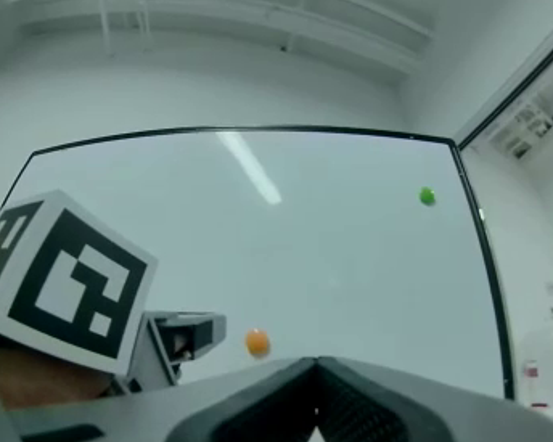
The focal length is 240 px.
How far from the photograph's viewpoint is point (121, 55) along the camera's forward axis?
1546 millimetres

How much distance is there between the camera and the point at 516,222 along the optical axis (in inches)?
59.87

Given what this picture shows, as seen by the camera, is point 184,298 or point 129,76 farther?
point 129,76

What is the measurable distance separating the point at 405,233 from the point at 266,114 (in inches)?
53.17

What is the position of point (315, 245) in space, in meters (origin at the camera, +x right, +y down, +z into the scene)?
(0.058, 0.036, 0.353)

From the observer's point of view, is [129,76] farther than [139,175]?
Yes

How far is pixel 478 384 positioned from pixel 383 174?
370 millimetres

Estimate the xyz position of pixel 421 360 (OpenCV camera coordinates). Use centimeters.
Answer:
(18.5, 18.3, 24.9)

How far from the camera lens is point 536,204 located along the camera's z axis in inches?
65.50

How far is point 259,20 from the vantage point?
157.9 cm

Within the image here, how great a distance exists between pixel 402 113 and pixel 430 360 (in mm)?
2071

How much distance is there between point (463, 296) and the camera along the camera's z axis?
28.0 centimetres

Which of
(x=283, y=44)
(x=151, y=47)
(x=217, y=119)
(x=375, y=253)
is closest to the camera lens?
(x=375, y=253)

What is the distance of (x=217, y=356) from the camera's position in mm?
290

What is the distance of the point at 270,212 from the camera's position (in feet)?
1.279

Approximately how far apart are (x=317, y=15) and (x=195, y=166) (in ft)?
6.128

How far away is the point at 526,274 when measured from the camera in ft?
4.204

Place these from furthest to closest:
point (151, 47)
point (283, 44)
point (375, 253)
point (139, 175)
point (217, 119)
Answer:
point (283, 44)
point (151, 47)
point (217, 119)
point (139, 175)
point (375, 253)

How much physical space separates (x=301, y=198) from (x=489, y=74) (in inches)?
55.56

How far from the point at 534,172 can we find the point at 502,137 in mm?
574

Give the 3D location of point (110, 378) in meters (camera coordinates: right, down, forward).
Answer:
(-0.079, 0.069, 0.090)

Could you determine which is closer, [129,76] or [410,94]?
[129,76]

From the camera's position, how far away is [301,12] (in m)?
1.526
